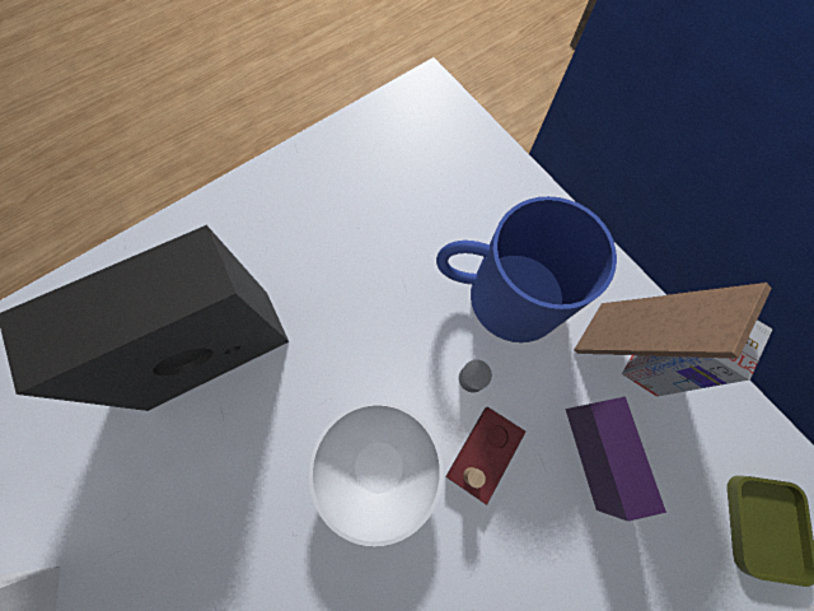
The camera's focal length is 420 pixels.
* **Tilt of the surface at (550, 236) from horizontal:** 90 deg
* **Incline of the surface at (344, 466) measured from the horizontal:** 43 deg
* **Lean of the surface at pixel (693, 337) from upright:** 21 deg
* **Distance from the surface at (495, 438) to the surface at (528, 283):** 14.2 cm
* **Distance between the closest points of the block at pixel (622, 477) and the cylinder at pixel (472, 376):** 6.9 cm
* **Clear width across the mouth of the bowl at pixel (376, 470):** 9.1 cm
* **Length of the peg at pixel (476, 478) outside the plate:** 2.3 cm
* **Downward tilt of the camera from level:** 72 deg
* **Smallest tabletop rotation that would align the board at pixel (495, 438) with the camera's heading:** 30 deg
